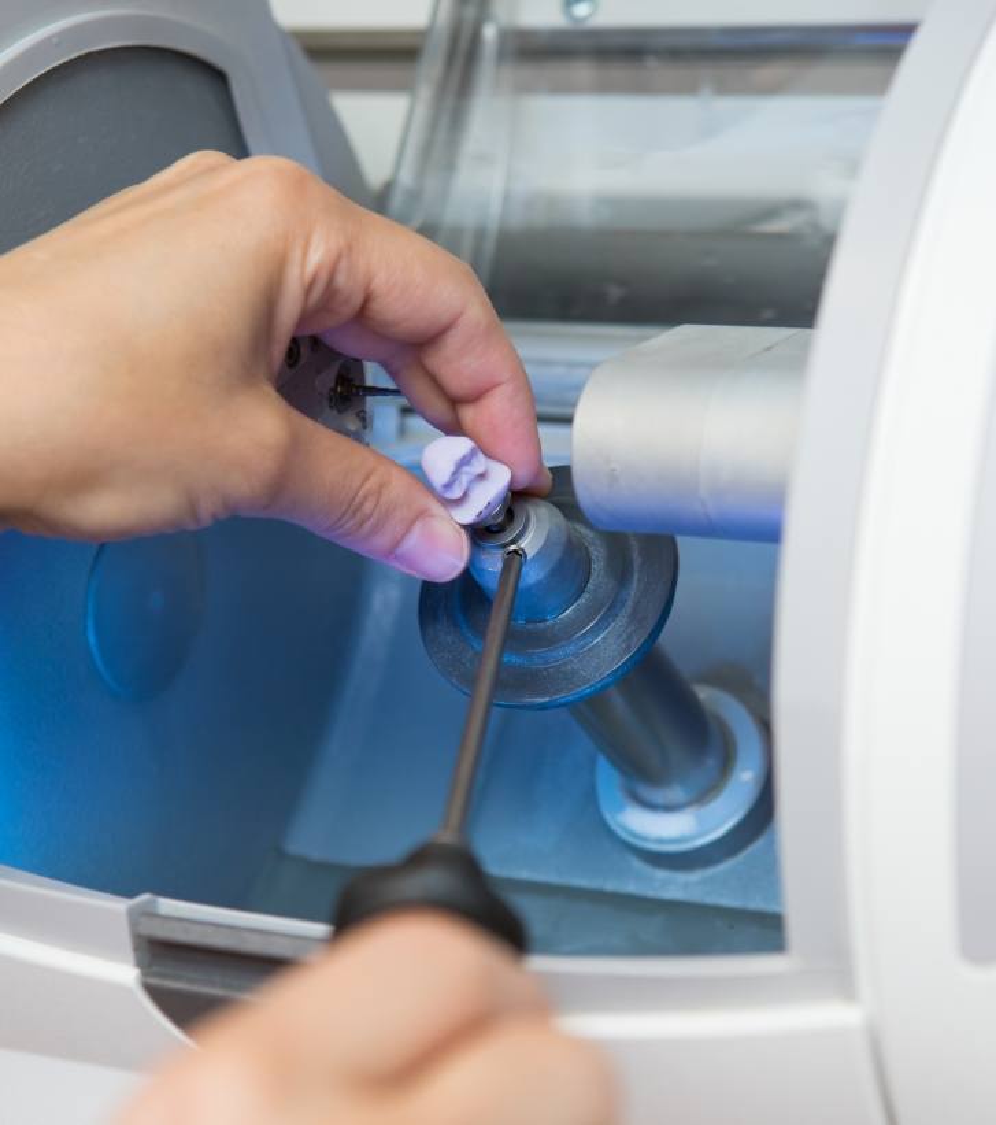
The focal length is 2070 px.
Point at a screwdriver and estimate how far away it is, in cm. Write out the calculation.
Position in the image: (451, 846)
Endpoints: (426, 906), (519, 550)
Apparent size = sqrt((519 - 426)^2 + (906 - 550)^2) = 368 px
Actual size: about 7.1 cm
Distance = focal length * actual size / apparent size = 2070 * 7.1 / 368 = 39.9 cm
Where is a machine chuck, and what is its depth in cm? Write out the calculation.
Position in the image: (608, 676)
Endpoints: (488, 525), (743, 846)
Apparent size = sqrt((743 - 488)^2 + (846 - 525)^2) = 410 px
Actual size: about 11.3 cm
Distance = focal length * actual size / apparent size = 2070 * 11.3 / 410 = 57.1 cm
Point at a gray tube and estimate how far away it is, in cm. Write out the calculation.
Position in the image: (692, 432)
Endpoints: (580, 503), (807, 352)
Apparent size = sqrt((807 - 580)^2 + (503 - 352)^2) = 273 px
Actual size: about 6.3 cm
Distance = focal length * actual size / apparent size = 2070 * 6.3 / 273 = 47.8 cm
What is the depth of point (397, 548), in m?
0.537
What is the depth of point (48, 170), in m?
0.593
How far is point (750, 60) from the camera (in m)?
0.795
